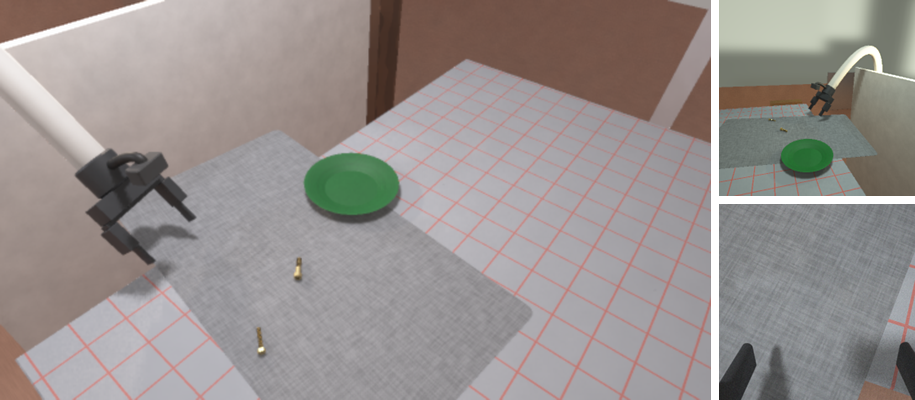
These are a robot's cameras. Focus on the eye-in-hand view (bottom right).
Q: Identify whichever of the spot at 876,392 and the spot at 896,373 lies farther from the camera.
A: spot at 876,392
Q: Estimate how far from the lens the spot at 796,374 is. (in meters) Just the number.
A: 0.147
Q: What is the depth value of the spot at 821,242, in meters? Just the number.
A: 0.175
Q: need distance the spot at 896,373 to the spot at 884,259
(in meters) Just the number.
A: 0.098
Q: The spot at 740,294 is how far from the camera, in meters? Just the number.
A: 0.165
Q: Camera-to-spot at 884,259 range, in meters? Just the number.
A: 0.169
Q: What's the distance from my viewpoint to the spot at 850,272, in meters? Just the number.
A: 0.166
